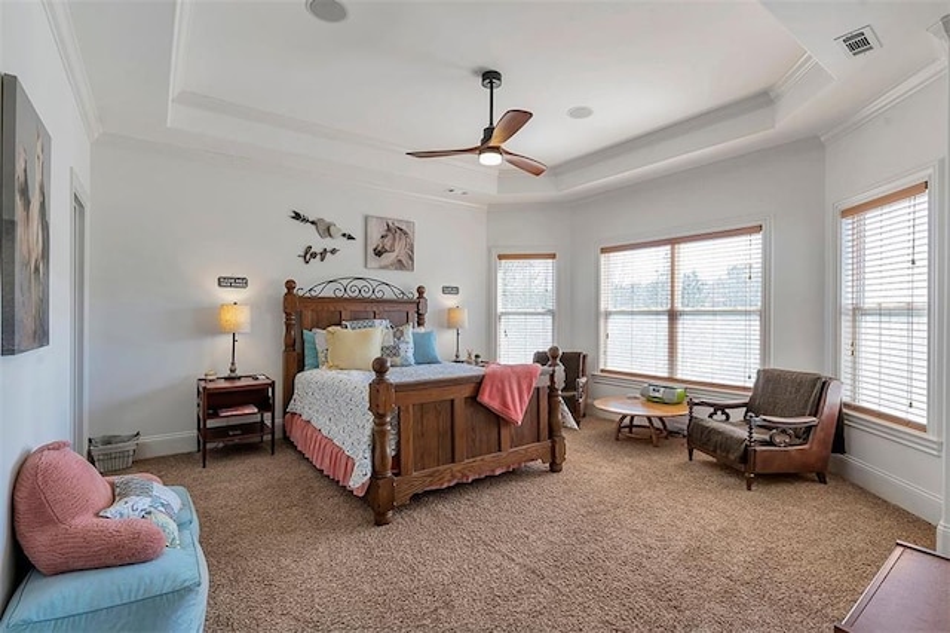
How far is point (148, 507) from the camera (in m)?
1.965
